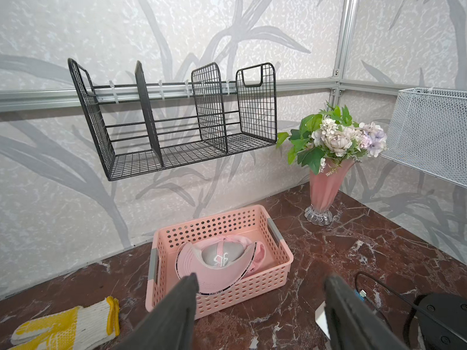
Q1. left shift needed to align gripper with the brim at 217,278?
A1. yes

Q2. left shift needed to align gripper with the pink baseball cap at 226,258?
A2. yes

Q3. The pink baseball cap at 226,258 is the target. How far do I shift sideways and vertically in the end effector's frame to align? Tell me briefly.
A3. Move 79 mm left and 296 mm down.

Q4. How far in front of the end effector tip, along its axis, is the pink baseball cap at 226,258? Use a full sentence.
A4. The axial distance from the jaws to the pink baseball cap at 226,258 is 275 mm.

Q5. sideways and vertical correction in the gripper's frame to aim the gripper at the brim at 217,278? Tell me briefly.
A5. Move the gripper 86 mm left and 267 mm down.

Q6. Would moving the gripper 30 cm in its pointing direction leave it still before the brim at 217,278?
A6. no

